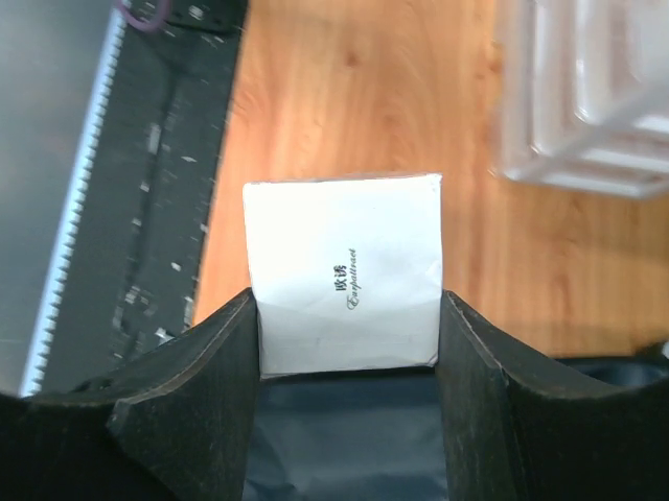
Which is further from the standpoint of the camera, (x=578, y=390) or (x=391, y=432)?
(x=391, y=432)

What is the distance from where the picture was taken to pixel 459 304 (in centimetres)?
12.6

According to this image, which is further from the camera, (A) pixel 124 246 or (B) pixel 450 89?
(B) pixel 450 89

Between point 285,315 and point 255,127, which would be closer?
point 285,315

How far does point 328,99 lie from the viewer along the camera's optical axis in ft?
1.531

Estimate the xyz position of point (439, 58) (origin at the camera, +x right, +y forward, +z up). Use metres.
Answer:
(0.115, 0.486, 0.210)

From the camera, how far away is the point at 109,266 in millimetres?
415

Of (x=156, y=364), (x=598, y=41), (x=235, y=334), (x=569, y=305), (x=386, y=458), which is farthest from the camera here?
(x=569, y=305)

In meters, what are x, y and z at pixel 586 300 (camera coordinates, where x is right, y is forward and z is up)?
(0.261, 0.454, -0.051)

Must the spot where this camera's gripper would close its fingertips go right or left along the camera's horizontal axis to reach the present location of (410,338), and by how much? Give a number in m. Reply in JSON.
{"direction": "right", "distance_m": 0.024}

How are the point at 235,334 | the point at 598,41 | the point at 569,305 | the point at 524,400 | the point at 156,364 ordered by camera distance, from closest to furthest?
the point at 524,400, the point at 156,364, the point at 235,334, the point at 598,41, the point at 569,305

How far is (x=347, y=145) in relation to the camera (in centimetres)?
46.0

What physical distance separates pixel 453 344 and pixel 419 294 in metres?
0.022

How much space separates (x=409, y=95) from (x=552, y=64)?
0.471 feet

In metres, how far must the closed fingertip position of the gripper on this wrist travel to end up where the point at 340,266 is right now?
0.027

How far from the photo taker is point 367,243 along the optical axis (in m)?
0.125

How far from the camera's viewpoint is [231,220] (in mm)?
436

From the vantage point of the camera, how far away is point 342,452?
400mm

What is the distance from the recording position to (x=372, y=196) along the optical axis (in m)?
0.123

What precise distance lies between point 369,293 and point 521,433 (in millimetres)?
65

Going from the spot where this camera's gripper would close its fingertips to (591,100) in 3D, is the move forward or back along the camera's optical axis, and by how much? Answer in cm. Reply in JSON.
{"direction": "forward", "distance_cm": 17.8}

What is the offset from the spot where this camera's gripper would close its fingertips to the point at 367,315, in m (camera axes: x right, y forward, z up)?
(0.011, -0.021, -0.002)

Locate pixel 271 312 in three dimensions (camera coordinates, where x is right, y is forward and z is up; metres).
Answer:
(-0.018, 0.130, -0.018)

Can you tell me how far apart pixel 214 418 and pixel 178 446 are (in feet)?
0.063

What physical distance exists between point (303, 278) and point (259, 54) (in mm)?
408

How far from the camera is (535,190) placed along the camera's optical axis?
1.538 feet

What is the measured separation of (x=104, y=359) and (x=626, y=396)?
436mm
